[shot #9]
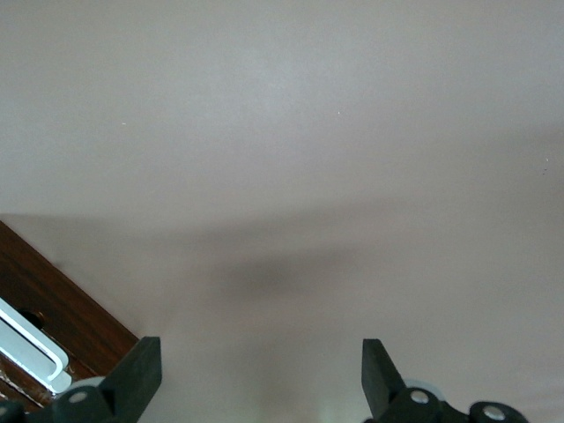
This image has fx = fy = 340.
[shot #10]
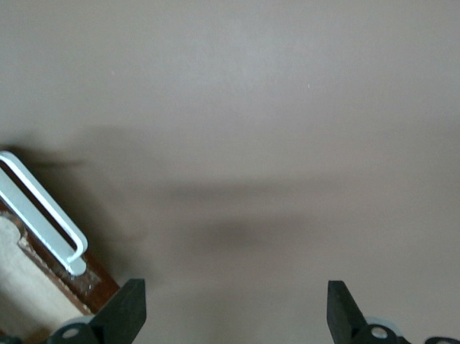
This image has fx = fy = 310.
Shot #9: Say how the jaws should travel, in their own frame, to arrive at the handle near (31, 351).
You'd move 12 inches to the left, 6 inches down and 9 inches forward.

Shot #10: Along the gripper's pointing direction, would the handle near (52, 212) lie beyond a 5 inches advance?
yes

